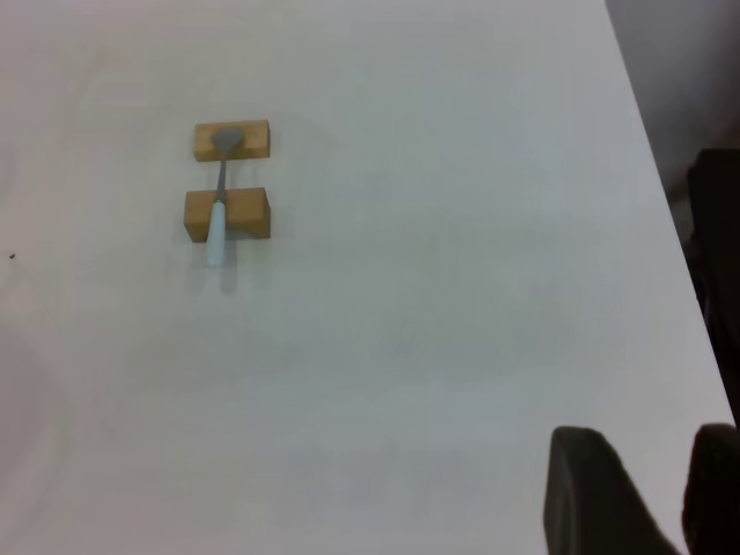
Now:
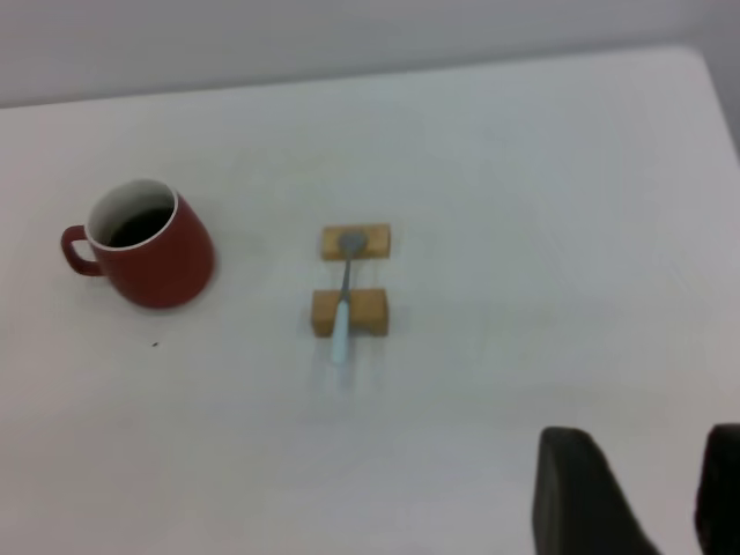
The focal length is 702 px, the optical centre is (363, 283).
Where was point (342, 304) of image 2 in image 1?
[218, 204]
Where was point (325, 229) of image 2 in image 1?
[197, 127]
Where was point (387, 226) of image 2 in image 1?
[266, 123]
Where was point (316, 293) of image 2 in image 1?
[189, 194]
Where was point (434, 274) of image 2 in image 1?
[316, 174]
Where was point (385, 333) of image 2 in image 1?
[267, 235]
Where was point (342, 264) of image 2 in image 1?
[217, 164]
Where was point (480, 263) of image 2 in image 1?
[364, 161]
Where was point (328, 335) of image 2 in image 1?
[204, 238]
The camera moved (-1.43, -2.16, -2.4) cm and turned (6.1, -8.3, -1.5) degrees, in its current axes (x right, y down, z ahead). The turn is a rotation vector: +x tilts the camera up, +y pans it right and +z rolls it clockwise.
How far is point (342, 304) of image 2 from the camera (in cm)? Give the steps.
Match in image 1: (218, 204)
Lens distortion: small
Corrected for the turn = (218, 204) rotated by (-6.1, 8.3, 1.5) degrees = (323, 278)
Disparity in y = 278 - 304 = -26 px
Pixels from centre = 278 - 283 = -5 px
Depth = (focal length × move down - pixels from centre × move ahead) / disparity = (702 × (-2.16) - (-5) × (-2.4)) / (-26) = (-1516.32 - 12) / (-26) = -1528.32 / (-26) = 58.8 cm
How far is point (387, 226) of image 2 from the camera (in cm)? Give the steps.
Match in image 1: (266, 123)
Lens distortion: small
Corrected for the turn = (266, 123) rotated by (-6.1, 8.3, 1.5) degrees = (372, 200)
Disparity in y = 200 - 226 = -26 px
Pixels from centre = 200 - 283 = -83 px
Depth = (focal length × move down - pixels from centre × move ahead) / disparity = (702 × (-2.16) - (-83) × (-2.4)) / (-26) = (-1516.32 - 199.2) / (-26) = -1715.52 / (-26) = 66.0 cm
